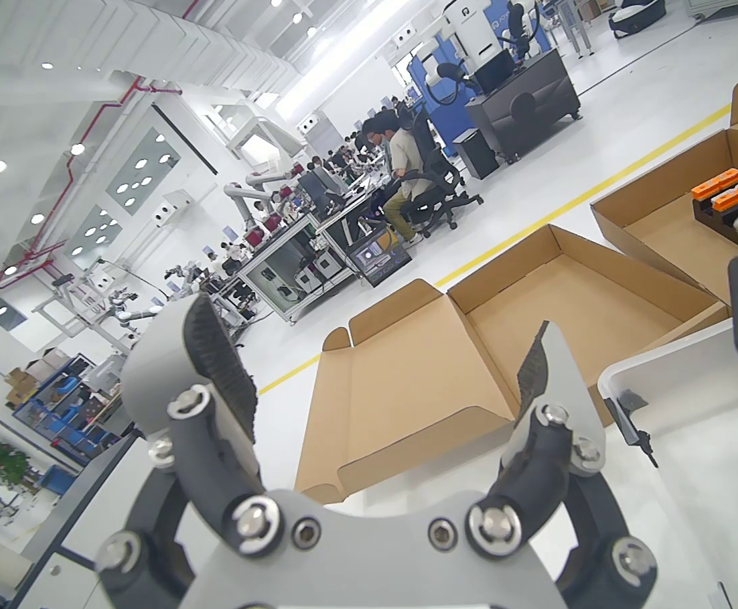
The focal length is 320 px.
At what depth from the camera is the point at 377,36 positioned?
6404 mm

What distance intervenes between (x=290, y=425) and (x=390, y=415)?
6.173 feet

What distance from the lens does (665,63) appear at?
2.516 m

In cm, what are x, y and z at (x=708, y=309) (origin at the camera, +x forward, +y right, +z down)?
(25.8, 30.1, 0.4)

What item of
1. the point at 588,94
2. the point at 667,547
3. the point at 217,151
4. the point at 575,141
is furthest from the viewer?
the point at 217,151

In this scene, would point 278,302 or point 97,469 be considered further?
point 278,302

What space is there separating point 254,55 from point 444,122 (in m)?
3.979

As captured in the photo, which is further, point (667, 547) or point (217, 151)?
point (217, 151)

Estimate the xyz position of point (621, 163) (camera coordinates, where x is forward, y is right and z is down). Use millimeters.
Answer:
(1972, 1647, -924)

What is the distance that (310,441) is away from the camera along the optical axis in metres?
0.433

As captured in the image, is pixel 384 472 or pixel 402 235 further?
pixel 402 235

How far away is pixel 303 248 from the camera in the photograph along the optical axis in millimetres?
3948

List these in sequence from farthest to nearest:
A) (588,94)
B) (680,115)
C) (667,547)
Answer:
(588,94)
(680,115)
(667,547)

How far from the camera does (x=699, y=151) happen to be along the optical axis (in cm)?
42.8

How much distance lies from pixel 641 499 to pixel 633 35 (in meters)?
5.875

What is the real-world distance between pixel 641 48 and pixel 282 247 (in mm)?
4563

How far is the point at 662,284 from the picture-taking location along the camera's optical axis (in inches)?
12.82

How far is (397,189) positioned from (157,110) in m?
5.482

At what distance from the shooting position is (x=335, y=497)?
0.354 meters

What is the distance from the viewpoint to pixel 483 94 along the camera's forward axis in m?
3.125

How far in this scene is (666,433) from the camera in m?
0.269

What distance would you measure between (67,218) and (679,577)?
31.069 feet

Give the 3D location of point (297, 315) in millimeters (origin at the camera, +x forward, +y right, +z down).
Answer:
(3875, -857, 138)
